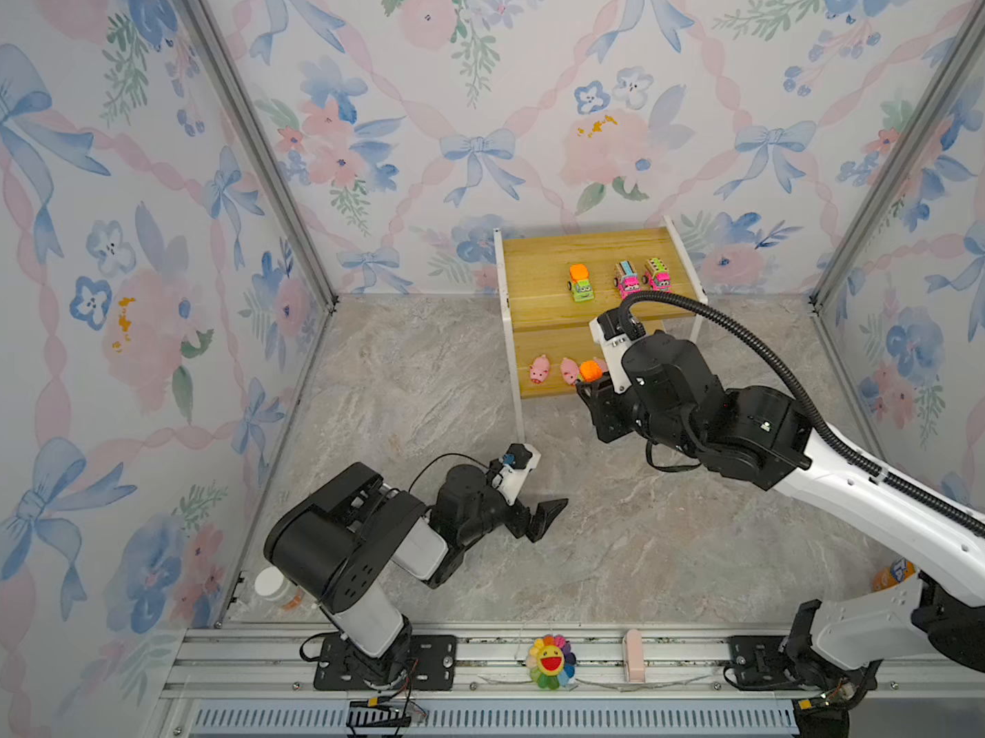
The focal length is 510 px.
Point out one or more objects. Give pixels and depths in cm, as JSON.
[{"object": "colourful smiling flower plush", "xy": [551, 659], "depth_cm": 75.9}, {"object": "pink eraser block", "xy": [636, 667], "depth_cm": 72.7}]
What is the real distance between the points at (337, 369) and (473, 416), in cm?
32.2
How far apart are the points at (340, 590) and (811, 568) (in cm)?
74.6
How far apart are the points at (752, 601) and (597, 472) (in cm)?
31.8
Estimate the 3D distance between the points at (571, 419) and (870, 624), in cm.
57.7
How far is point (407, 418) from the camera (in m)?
1.03
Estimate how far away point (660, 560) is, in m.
0.85
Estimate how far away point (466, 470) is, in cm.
74.6
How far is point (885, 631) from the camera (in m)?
0.53
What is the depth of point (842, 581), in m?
0.84
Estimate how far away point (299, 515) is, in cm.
49.0
